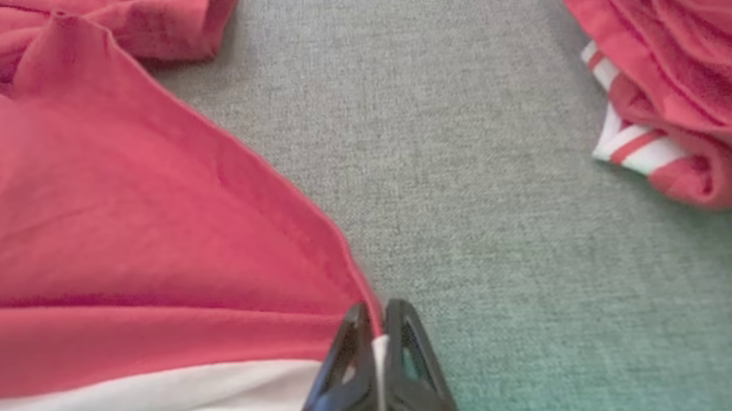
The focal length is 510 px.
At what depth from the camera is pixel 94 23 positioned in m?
0.149

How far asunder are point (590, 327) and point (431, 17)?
121mm

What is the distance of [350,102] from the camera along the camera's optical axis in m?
0.155

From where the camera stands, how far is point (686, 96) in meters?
0.117

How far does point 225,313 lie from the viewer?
10.2 centimetres

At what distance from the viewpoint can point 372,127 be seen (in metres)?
0.147

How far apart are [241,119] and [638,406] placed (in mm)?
127

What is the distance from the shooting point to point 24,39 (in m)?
0.161

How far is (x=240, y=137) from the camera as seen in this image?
15.0cm

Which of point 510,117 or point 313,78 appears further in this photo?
point 313,78

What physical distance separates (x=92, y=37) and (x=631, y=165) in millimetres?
146

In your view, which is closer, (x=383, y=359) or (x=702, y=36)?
(x=383, y=359)

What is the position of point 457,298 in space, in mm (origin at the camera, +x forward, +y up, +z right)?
(110, -20, 20)

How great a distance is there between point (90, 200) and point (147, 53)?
69mm

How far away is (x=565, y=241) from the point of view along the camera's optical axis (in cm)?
11.5

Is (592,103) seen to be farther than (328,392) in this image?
Yes

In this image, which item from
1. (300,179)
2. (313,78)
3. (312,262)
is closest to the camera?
(312,262)

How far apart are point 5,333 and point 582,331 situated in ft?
0.383

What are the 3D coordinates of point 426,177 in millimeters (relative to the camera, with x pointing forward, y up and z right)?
(133, 7, 16)

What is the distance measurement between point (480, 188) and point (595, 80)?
0.053 m

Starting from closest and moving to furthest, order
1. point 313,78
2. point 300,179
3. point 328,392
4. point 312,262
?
point 328,392, point 312,262, point 300,179, point 313,78

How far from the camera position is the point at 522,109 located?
5.71 inches

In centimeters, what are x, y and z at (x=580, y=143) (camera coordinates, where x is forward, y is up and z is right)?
(13.4, 1.6, 5.6)
